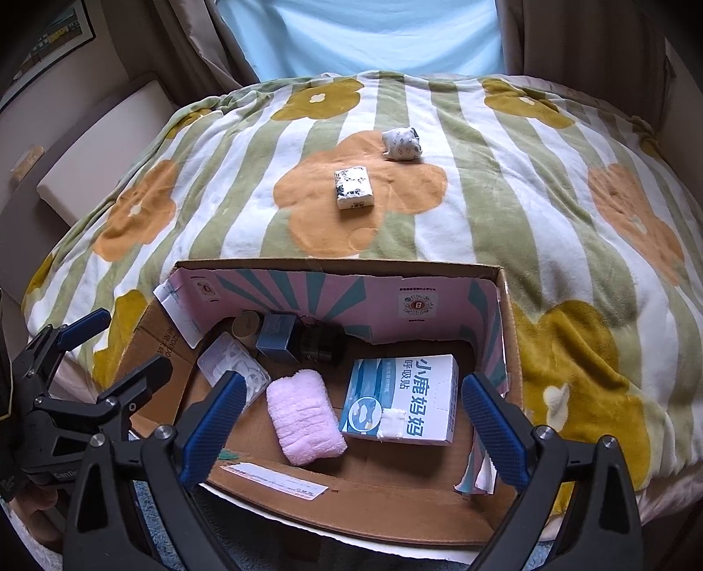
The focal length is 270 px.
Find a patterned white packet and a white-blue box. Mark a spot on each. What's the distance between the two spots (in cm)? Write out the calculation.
Patterned white packet: pixel (353, 188), depth ~ 32.8 cm
White-blue box: pixel (404, 399), depth ~ 17.5 cm
Gap in the image plane ~ 21.4 cm
Depth gap = 32.8 - 17.5 = 15.3 cm
Distance = sqrt(gap in the image plane**2 + depth gap**2) = sqrt(21.4**2 + 15.3**2) = 26.3 cm
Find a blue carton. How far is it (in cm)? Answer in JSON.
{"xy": [276, 335], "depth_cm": 23.8}
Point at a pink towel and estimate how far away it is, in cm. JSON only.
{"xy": [305, 421], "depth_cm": 18.5}
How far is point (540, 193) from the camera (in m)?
0.284
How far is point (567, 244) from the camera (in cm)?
22.1
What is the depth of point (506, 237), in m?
0.246
